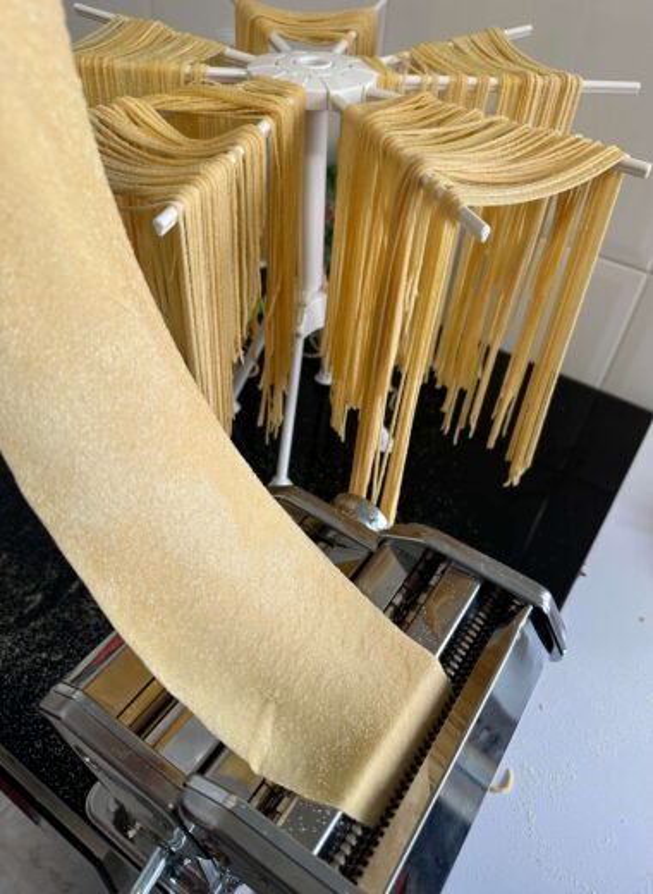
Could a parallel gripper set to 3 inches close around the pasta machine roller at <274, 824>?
No.
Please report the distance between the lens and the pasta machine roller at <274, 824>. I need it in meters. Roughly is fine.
About 0.41 meters.
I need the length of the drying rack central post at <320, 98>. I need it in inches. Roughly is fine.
About 10 inches.
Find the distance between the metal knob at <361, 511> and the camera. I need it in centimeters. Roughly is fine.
About 53 centimeters.
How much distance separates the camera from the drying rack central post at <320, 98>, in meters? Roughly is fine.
About 0.57 meters.
